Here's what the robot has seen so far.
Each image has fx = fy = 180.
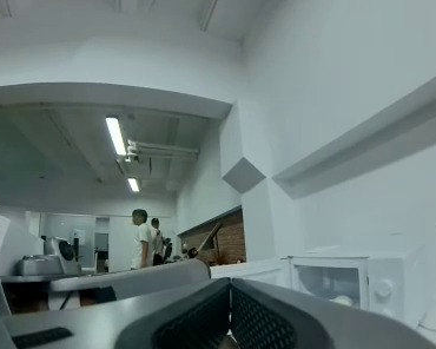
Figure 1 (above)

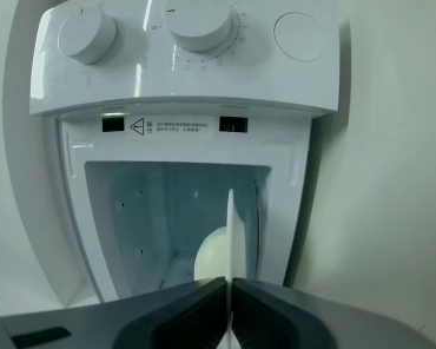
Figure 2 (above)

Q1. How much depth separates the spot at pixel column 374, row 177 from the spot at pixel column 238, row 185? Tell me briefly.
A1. Close to 1.1 feet.

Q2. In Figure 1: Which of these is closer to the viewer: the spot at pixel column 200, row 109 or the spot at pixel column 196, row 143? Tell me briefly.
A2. That would be the spot at pixel column 200, row 109.

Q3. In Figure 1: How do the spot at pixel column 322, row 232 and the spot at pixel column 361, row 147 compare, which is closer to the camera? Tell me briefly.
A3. That would be the spot at pixel column 361, row 147.

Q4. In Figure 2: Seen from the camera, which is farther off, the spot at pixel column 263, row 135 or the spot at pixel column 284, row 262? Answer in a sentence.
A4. The spot at pixel column 284, row 262 is the farther one.

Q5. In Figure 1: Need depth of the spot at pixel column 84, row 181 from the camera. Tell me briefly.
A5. It's about 18.9 feet away.

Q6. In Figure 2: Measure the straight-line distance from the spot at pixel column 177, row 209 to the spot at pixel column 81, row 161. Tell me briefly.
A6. It's about 1.0 feet.

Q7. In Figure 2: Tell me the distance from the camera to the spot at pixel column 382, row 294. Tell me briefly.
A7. Estimated at 0.2 feet.

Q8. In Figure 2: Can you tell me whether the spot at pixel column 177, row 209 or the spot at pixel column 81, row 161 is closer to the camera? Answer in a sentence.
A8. The closer one is the spot at pixel column 81, row 161.

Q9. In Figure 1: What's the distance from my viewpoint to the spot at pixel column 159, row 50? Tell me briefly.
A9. It's about 4.6 feet away.

